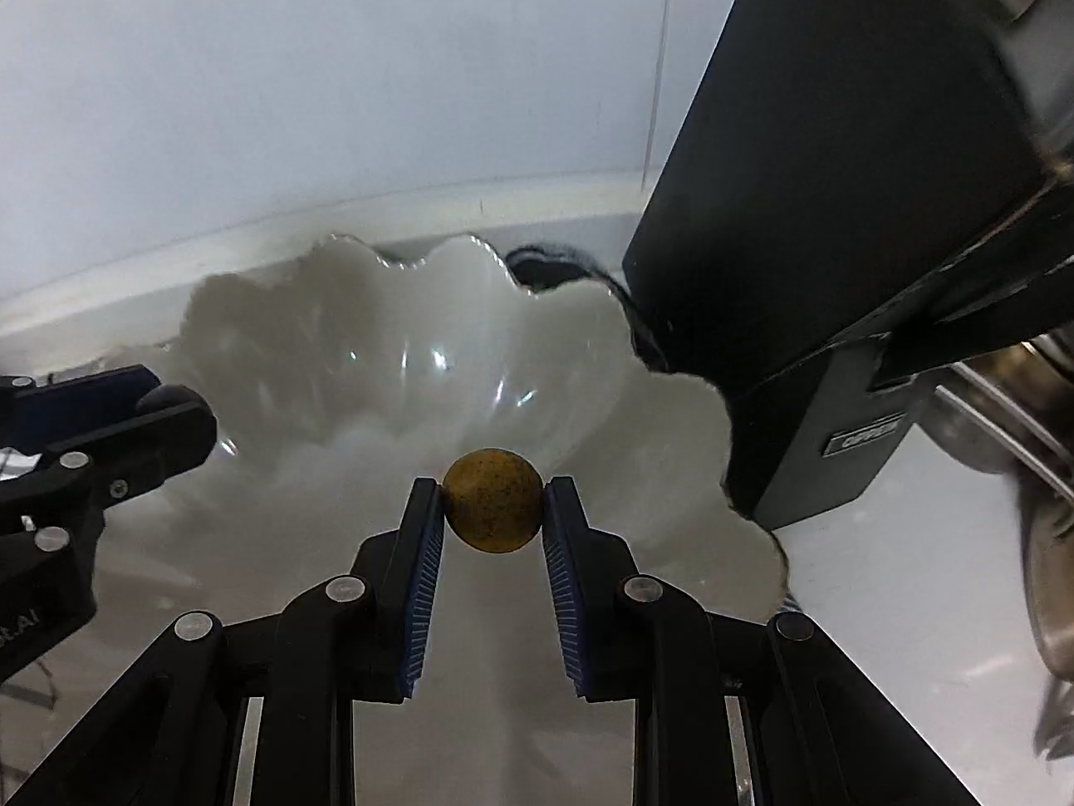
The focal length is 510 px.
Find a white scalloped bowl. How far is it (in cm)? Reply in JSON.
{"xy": [349, 372], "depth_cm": 23.5}
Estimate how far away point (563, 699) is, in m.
0.154
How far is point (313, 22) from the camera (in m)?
0.183
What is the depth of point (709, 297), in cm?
18.3
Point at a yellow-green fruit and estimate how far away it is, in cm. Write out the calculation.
Pixel: (492, 489)
Opposite edges: (492, 449), (492, 552)
Size in the image = 552 - 449 = 103 px
Actual size: about 2.6 cm
Depth = focal length * actual size / size in the image = 510 * 2.6 / 103 = 12.9 cm
